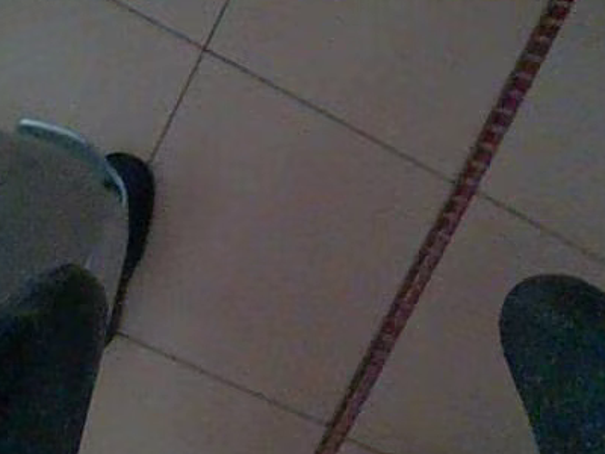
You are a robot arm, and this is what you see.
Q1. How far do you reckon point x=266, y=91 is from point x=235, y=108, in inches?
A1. 1.4 inches

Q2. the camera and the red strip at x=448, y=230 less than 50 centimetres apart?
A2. no

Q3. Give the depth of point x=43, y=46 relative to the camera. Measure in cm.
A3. 57.0 centimetres

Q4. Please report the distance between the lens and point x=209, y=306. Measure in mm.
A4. 631 millimetres

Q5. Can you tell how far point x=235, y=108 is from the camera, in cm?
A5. 61.1 centimetres

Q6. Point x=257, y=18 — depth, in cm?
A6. 60.5 centimetres

